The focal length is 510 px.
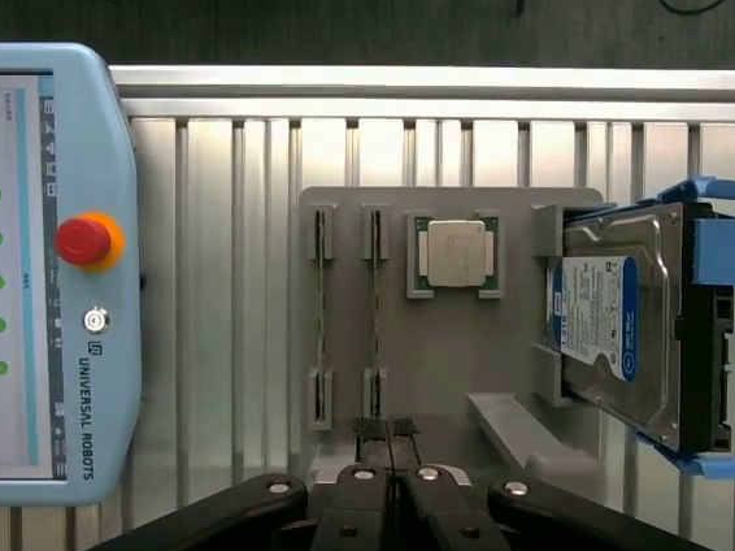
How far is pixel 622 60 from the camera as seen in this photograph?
1.212m

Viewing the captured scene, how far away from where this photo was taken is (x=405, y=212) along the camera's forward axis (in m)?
0.348

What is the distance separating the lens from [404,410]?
35.2 centimetres

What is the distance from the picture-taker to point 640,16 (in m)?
1.214

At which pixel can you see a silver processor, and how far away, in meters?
[456, 251], 0.336 meters

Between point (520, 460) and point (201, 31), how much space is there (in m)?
1.240

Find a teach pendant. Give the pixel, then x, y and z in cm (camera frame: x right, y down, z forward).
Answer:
[29,268], at (-21.7, -0.5, 32.3)

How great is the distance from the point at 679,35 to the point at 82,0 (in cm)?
142.3

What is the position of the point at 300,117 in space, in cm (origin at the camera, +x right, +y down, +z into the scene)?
(-4.7, -11.0, 35.6)

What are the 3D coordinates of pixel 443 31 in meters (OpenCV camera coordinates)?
(0.179, -0.575, 1.199)

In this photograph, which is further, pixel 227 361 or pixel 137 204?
pixel 227 361

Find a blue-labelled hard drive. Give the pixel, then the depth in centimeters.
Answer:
(630,333), 23.8 centimeters

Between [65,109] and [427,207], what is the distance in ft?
0.783

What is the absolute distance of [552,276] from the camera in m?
0.334

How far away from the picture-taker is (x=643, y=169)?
14.08 inches

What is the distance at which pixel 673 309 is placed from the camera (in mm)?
207

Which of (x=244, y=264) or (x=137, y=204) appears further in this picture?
(x=244, y=264)

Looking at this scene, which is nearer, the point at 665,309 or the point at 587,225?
the point at 665,309

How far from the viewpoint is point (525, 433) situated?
11.00 inches

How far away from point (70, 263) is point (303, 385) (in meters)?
0.165
